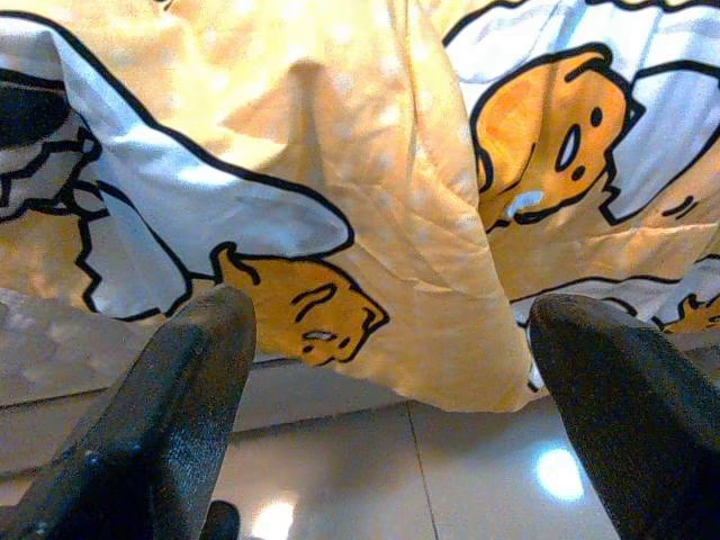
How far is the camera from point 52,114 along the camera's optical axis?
0.241 metres

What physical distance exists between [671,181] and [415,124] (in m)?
0.206

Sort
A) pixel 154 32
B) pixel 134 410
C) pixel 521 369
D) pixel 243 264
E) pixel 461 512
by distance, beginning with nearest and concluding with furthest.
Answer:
pixel 134 410, pixel 154 32, pixel 243 264, pixel 521 369, pixel 461 512

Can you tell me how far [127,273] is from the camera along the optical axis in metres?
0.312

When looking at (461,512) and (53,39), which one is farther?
(461,512)

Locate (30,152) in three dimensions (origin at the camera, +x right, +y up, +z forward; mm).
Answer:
(-184, 65, 255)

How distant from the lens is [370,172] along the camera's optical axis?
0.265 meters

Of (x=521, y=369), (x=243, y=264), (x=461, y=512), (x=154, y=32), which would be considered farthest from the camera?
(x=461, y=512)

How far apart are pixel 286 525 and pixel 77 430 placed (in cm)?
67.9

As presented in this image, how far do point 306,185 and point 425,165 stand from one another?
7.1 cm

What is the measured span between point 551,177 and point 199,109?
0.741 ft

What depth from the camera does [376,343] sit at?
1.286 feet

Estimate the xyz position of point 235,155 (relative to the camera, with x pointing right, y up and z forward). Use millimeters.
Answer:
(-67, 61, 247)

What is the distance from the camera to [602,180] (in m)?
0.310

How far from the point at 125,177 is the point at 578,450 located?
26.3cm

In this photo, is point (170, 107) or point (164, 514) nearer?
point (164, 514)

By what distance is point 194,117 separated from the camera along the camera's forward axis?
0.821 ft

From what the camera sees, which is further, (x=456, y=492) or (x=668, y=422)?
(x=456, y=492)

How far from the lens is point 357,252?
31.4 cm

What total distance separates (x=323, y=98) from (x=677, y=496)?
8.79 inches

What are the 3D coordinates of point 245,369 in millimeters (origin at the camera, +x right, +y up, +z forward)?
(-24, -22, 98)

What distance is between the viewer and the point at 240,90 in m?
0.248

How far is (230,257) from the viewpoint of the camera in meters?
0.297
